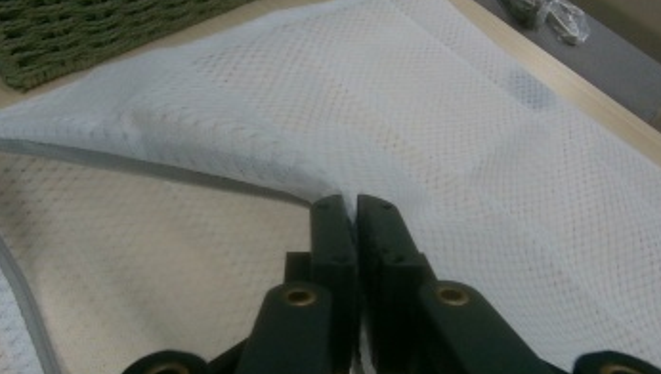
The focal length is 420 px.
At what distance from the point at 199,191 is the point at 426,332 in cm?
18.7

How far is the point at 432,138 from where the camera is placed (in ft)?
1.036

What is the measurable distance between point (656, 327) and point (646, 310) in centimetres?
1.1

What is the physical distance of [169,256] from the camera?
20.5 cm

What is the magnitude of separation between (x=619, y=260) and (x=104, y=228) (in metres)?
0.328

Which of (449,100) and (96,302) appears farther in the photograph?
(449,100)

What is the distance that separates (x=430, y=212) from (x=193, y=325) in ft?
0.521

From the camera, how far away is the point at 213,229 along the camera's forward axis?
8.61 inches

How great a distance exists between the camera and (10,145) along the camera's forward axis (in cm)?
20.6

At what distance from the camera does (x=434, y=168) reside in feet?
0.974

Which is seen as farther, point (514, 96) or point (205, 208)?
point (514, 96)

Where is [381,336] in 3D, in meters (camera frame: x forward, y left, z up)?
(0.077, -0.009, -0.028)

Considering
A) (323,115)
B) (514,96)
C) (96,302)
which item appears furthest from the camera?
(514,96)

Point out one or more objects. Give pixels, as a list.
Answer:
- bag (350, 205)

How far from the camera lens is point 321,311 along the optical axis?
66mm

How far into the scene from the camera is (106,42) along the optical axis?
10.23 inches

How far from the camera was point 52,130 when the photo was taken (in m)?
0.196

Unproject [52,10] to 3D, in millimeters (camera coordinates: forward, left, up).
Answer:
(221, 152, 97)
